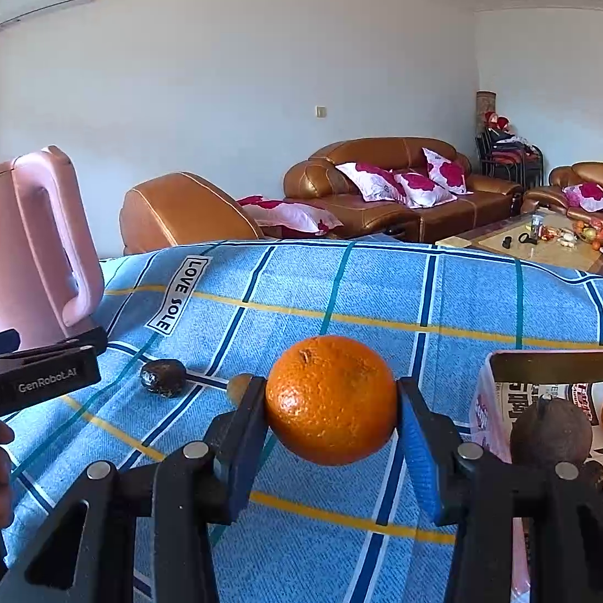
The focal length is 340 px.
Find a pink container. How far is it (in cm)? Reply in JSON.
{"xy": [39, 284], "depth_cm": 23.1}
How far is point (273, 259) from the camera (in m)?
0.32
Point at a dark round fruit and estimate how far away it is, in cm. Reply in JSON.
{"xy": [553, 431], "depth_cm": 13.3}
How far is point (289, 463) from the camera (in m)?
0.18
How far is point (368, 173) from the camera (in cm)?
213.3
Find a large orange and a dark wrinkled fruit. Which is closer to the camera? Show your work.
Large orange: pixel (330, 394), depth ~ 9.8 cm
Dark wrinkled fruit: pixel (162, 376), depth ~ 22.4 cm
Comparison: 9.8 < 22.4
Closer: large orange
